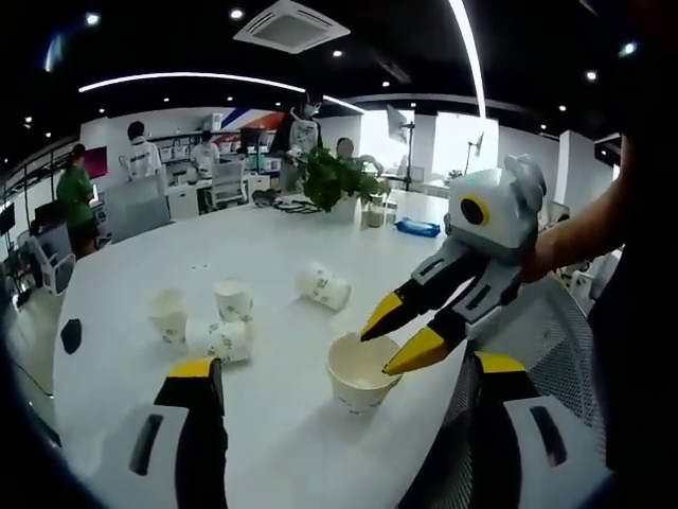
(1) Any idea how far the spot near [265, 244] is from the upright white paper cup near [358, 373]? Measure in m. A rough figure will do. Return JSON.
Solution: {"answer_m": 0.55}
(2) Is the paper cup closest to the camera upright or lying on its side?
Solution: It is upright
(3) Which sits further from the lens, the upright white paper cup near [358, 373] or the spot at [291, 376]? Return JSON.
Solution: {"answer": "spot at [291, 376]"}
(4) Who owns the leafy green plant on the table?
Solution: I can't tell from the photo who owns the plant.
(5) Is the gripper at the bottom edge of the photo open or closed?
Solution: Open, with its fingers wide apart
